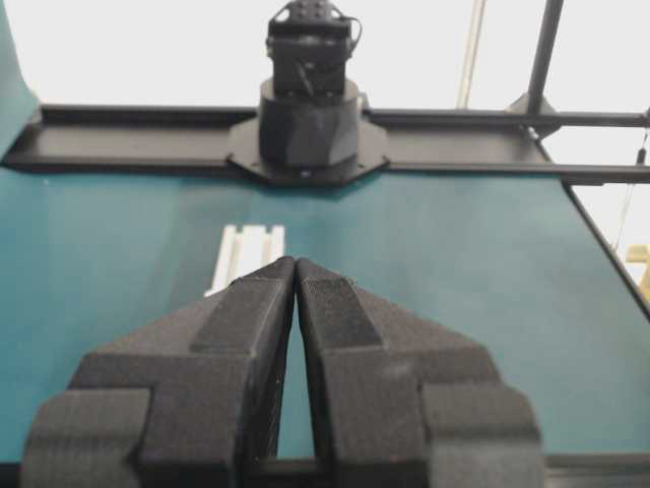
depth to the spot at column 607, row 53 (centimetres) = 118.2
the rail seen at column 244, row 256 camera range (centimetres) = 66.8
